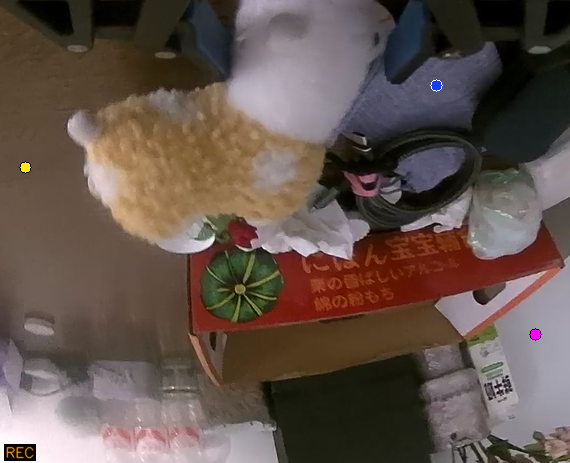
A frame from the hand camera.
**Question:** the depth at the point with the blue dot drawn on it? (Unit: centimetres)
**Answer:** 19.3

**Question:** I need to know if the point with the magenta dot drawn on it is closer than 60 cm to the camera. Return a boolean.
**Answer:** False

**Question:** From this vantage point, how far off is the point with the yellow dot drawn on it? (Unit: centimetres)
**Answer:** 21.0

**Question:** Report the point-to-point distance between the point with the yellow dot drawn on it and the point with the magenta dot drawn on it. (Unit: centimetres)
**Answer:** 108.9

